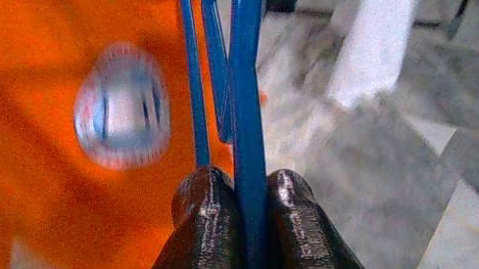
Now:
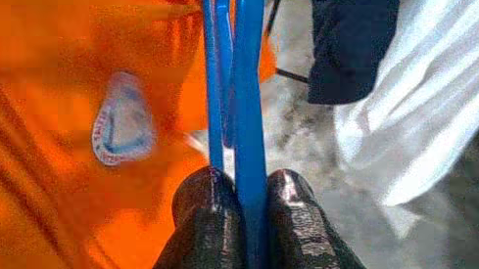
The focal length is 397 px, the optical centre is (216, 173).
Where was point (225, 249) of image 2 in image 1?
on the gripper
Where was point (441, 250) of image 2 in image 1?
[472, 159]
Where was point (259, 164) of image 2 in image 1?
on the gripper
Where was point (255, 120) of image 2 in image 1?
on the gripper
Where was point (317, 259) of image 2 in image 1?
on the gripper
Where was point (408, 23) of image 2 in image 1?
out of view
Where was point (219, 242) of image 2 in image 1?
on the gripper
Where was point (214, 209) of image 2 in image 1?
on the gripper
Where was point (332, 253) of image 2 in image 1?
on the gripper
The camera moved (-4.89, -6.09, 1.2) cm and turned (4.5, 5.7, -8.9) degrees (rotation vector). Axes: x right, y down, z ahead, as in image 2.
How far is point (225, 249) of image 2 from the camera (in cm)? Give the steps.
In image 1: it moves with the camera, so can't triangulate
Depth ≈ 6.6 cm
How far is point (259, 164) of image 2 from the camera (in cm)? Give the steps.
In image 1: it moves with the camera, so can't triangulate
Depth ≈ 8.5 cm
